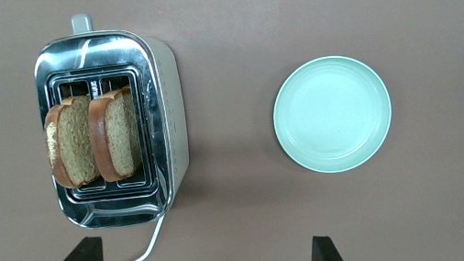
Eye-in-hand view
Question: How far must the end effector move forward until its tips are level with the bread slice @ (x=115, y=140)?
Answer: 9.8 inches ahead.

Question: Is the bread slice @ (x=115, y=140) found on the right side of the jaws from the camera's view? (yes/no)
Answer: No

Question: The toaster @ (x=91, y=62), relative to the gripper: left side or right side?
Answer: Left, that's it.

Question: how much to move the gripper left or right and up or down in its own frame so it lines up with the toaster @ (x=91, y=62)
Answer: Move 6.3 inches to the left and 3.8 inches up.

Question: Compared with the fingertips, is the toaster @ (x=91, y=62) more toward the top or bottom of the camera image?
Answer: The toaster @ (x=91, y=62) is nearer the top of the camera image than the fingertips.

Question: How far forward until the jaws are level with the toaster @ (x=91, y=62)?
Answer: 10.7 inches in the pointing direction.

